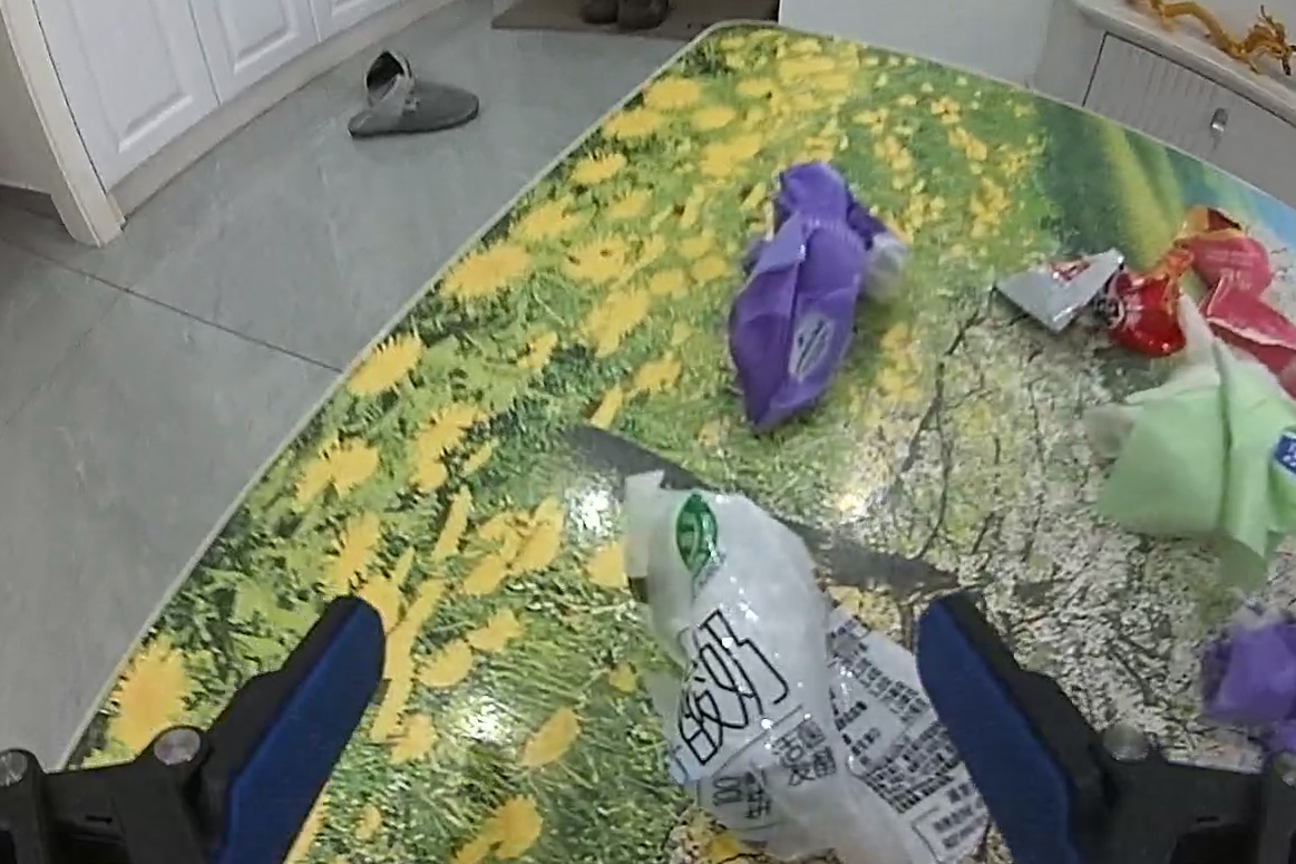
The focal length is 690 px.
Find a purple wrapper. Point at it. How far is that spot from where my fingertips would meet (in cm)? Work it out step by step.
Where the fingertips would meet: at (651, 584), depth ≈ 13.1 cm
Purple wrapper: at (802, 311), depth ≈ 19.2 cm
Ahead = object depth − fingertip depth = 19.2 − 13.1 = 6.1 cm
Right of the fingertips ≈ 4.3 cm
Down from the fingertips ≈ -6.2 cm
Distance = √(ahead² + right² + down²) = √(6.1² + 4.3² + (-6.2)²) = 9.7 cm
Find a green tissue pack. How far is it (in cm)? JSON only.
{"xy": [1219, 469], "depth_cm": 14.2}
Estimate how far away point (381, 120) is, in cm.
125.2
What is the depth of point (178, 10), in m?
1.039
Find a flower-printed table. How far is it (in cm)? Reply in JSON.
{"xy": [494, 347], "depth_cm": 22.4}
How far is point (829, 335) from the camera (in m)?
0.194
